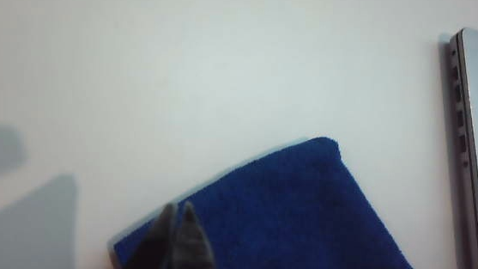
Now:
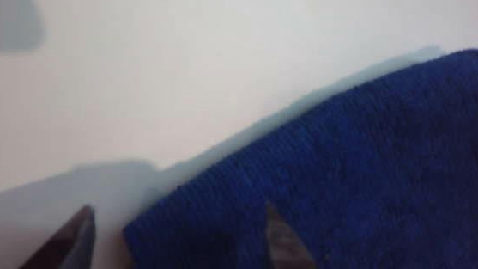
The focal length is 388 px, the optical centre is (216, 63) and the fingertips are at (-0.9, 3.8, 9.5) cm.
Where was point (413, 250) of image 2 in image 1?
[285, 259]
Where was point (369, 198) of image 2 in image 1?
[255, 227]
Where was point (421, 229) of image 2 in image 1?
[290, 246]
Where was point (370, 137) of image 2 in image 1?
[255, 191]
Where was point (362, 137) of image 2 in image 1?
[250, 191]
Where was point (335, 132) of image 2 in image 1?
[233, 188]
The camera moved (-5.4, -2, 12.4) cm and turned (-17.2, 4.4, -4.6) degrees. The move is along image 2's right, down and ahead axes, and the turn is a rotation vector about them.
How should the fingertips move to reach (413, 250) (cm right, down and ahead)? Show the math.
Same point in image 1: (285, 259)
Lens distortion: small
Corrected for the turn = (285, 259) rotated by (17.2, -4.4, 4.6) degrees = (240, 131)
Disparity in x = 240 − 413 = -173 px
Pixels from centre = 240 − 216 = 24 px
Depth = (focal length × move right − pixels from centre × move ahead) / disparity = (388 × (-5.4) − 24 × 12.4) / (-173) = (-2095.2 − 297.6) / (-173) = -2392.8 / (-173) = 13.8 cm
Right of the camera = (x − centre x) × depth / focal length = (413 − 216) × 13.8 / 388 = 7.0 cm
Down from the camera = (y − centre y) × depth / focal length = (250 − 63) × 13.8 / 388 = 6.7 cm
From the fingertips = (right, down, depth) − fingertips = (7.0, 6.7, 13.8) − (-0.9, 3.8, 9.5) = (7.9, 2.9, 4.3) cm
Between the fingers? no
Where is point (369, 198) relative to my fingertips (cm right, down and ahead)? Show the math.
Same point in image 1: (255, 227)
Lens distortion: small
Corrected for the turn = (255, 227) rotated by (17.2, -4.4, 4.6) degrees = (215, 103)
Disparity in x = 215 − 369 = -154 px
Pixels from centre = 215 − 216 = -1 px
Depth = (focal length × move right − pixels from centre × move ahead) / disparity = (388 × (-5.4) − (-1) × 12.4) / (-154) = (-2095.2 − (-12.4)) / (-154) = -2082.8 / (-154) = 13.5 cm
Right of the camera = (x − centre x) × depth / focal length = (369 − 216) × 13.5 / 388 = 5.3 cm
Down from the camera = (y − centre y) × depth / focal length = (198 − 63) × 13.5 / 388 = 4.7 cm
From the fingertips = (right, down, depth) − fingertips = (5.3, 4.7, 13.5) − (-0.9, 3.8, 9.5) = (6.2, 0.9, 4.0) cm
Between the fingers? no
